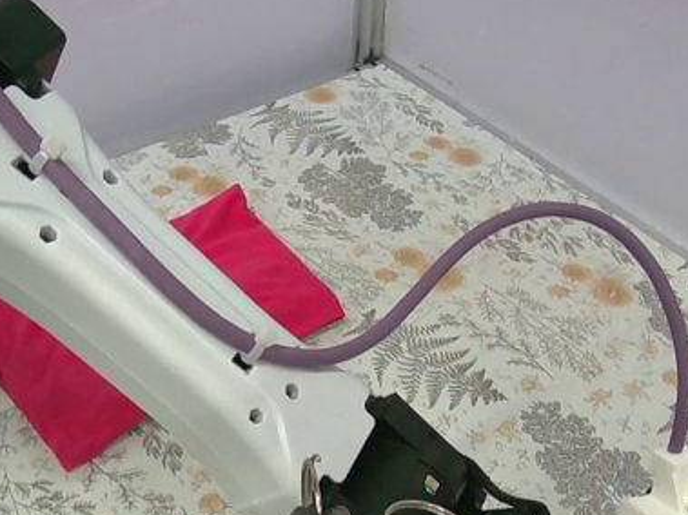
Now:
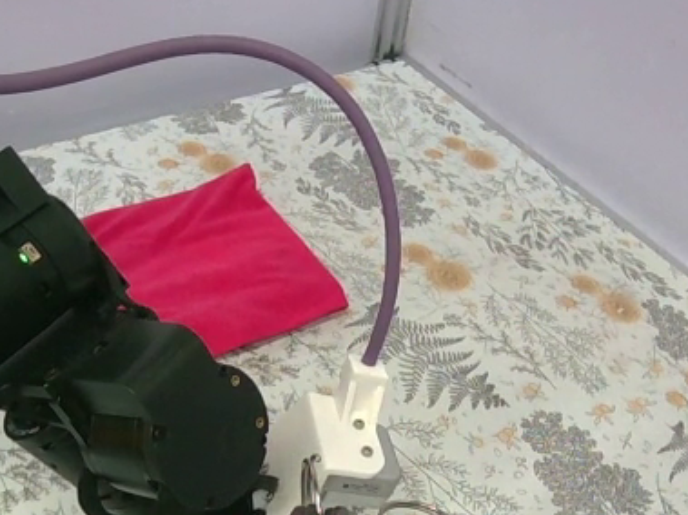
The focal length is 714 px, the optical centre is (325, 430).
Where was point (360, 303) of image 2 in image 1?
[356, 311]
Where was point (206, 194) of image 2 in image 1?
[199, 218]
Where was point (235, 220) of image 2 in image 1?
[229, 240]
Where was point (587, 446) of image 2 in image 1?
[586, 433]
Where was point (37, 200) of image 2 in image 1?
moved
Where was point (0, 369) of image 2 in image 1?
moved
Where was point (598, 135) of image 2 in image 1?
[578, 122]
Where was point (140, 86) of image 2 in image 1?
[129, 116]
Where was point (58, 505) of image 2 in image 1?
out of view
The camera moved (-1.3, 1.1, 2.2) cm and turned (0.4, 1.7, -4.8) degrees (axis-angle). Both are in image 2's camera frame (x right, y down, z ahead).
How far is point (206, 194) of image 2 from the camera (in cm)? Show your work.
Same point in image 1: (199, 218)
Lens distortion: small
Without the rotation = (199, 218) rotated by (-0.4, -1.7, 4.8) degrees = (195, 212)
Shift in y = 212 − 194 = 18 px
Pixels from centre = 212 − 430 = -218 px
Depth = (focal length × move down − pixels from centre × move ahead) ÷ shift = (714 × 1.1 − (-218) × 2.2) ÷ 18 = (785.4 − (-479.6)) ÷ 18 = 1265 ÷ 18 = 70.3 cm
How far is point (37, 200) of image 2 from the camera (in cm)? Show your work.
Same point in image 1: it moved, so can't triangulate
Depth by eye ≈ 26.4 cm
